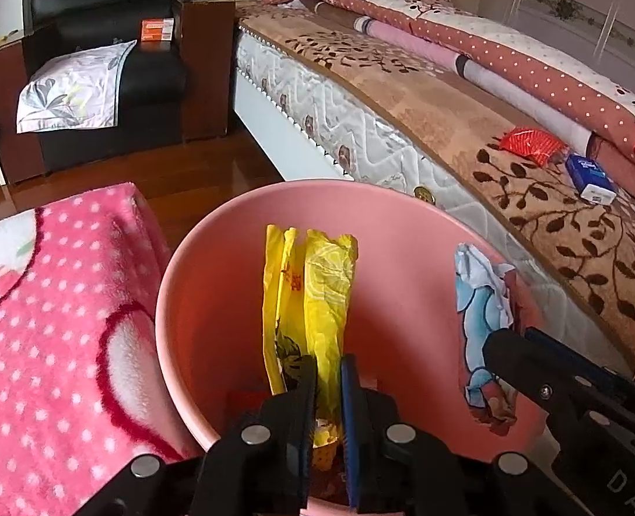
From where the picture was taken, the black armchair at [151, 80] is about 39.2 inches away.
From where the picture was taken, the surface at [359, 450] is about 2.8 inches away.
From where the picture was taken, the pink bin at [392, 230] is about 10.7 inches away.
From where the picture was taken, the red packet at [532, 141] is about 15.7 inches away.
From where the picture was taken, the blue tissue pack at [590, 177] is about 13.9 inches away.
From where the picture was taken, the surface at [76, 376] is about 6.0 inches away.
